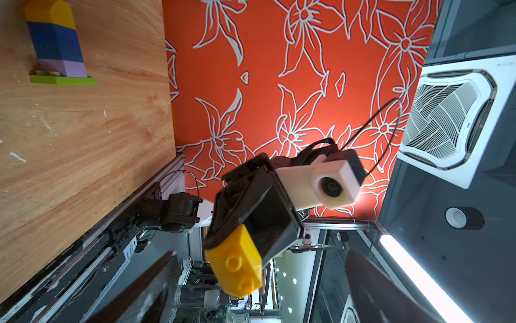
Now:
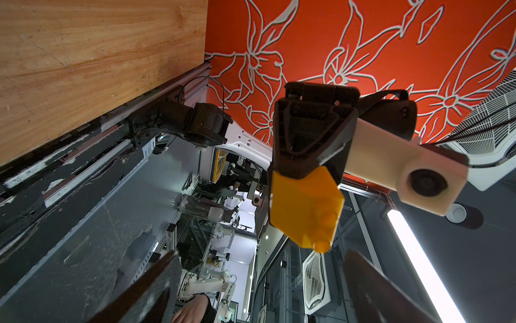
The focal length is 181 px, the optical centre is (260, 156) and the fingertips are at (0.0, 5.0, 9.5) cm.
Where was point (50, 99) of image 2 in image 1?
[40, 237]
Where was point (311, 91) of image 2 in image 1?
[235, 174]
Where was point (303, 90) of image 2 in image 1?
[229, 176]
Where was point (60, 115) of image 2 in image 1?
[47, 247]
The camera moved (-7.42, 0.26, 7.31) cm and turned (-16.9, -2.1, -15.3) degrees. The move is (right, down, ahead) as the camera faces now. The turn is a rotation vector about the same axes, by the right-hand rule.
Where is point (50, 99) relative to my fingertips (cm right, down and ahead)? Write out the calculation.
In image 1: (40, 237)
Lens distortion: small, but non-square pixels can throw off triangulation
Depth ≈ 19.1 cm
Right of the camera ≈ -22.3 cm
Down from the camera ≈ -5.7 cm
Offset = (right, down, depth) - fingertips = (-22.3, -5.7, 19.1) - (0.0, 5.0, 9.5) = (-22.3, -10.7, 9.6) cm
Would the fingertips close on that exact spot? no
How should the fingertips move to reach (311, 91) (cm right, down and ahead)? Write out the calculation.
In image 1: (235, 174)
Lens distortion: small
Without the rotation = (235, 174) rotated by (16.9, 2.1, 15.3) degrees = (245, 114)
Disparity in x = 245 - 311 = -66 px
Pixels from centre = 245 - 260 = -15 px
Depth = (focal length × move right - pixels from centre × move ahead) / disparity = (181 × (-7.42) - (-15) × 7.31) / (-66) = (-1343.02 - (-109.65)) / (-66) = -1233.37 / (-66) = 18.7 cm
Right of the camera ≈ 5.2 cm
Down from the camera ≈ -6.2 cm
Offset = (right, down, depth) - fingertips = (5.2, -6.2, 18.7) - (0.0, 5.0, 9.5) = (5.2, -11.2, 9.2) cm
Would the fingertips close on that exact spot? no
